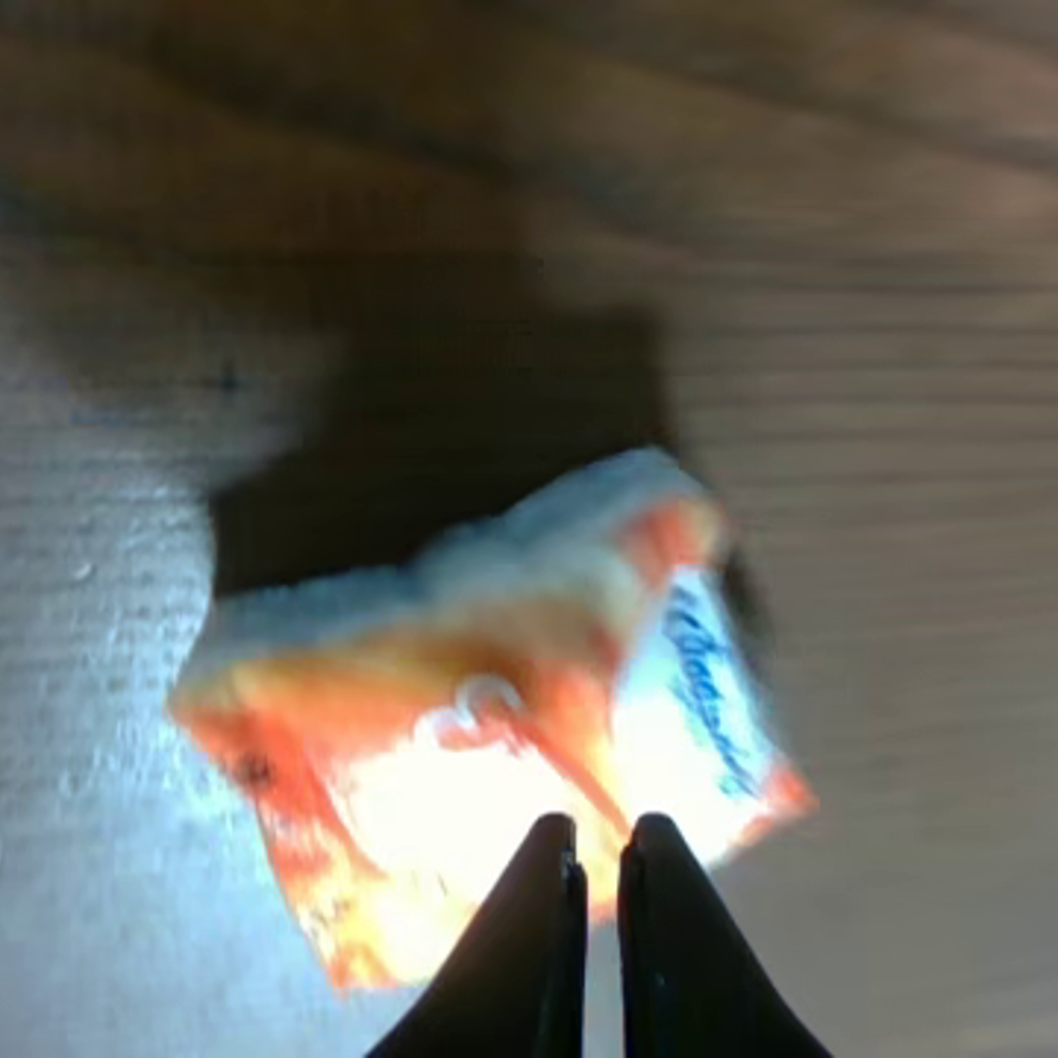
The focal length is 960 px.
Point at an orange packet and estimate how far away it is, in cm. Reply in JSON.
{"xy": [477, 689], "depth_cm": 10.5}
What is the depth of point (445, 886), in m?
0.113
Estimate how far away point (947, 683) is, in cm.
16.9
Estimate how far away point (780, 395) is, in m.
0.139
